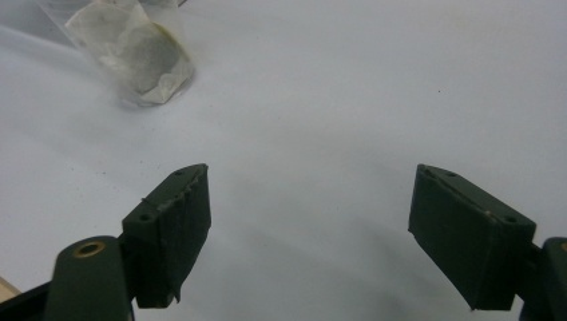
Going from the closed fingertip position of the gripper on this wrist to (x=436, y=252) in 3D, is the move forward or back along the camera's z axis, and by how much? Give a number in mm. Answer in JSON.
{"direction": "back", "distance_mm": 32}

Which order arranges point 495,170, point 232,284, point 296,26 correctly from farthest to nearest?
point 296,26, point 495,170, point 232,284

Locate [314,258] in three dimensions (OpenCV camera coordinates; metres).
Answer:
(0.013, 0.039, 0.116)

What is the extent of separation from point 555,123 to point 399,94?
3.04 inches

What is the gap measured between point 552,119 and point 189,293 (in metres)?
0.192

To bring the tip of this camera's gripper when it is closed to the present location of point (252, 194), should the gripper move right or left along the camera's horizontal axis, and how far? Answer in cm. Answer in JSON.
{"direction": "left", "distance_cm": 2.3}

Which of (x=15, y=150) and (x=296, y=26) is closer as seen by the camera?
(x=15, y=150)

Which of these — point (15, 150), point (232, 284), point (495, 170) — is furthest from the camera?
point (15, 150)

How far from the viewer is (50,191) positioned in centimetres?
14.0

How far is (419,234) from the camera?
3.47 inches

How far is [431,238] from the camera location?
0.083 m

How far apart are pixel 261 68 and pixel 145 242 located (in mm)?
139

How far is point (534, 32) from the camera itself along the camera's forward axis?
0.187 metres

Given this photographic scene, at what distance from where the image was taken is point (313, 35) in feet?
0.644

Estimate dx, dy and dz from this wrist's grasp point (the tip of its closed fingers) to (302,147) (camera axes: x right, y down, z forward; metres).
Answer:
(0.001, -0.013, 0.033)

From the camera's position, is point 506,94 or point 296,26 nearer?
point 506,94

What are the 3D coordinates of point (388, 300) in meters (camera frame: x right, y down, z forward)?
(0.039, 0.051, 0.106)

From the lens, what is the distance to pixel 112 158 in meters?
0.149

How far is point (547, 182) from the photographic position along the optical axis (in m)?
0.129

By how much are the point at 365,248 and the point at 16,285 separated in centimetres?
14.2

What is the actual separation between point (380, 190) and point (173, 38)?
13.8cm

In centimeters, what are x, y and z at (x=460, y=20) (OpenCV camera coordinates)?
(12.2, -9.6, 19.8)

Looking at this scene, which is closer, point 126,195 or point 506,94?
point 126,195

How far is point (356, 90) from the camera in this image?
16.6 centimetres

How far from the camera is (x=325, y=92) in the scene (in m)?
0.166

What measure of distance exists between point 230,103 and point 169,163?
0.157 feet

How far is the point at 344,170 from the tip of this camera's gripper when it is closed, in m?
0.032
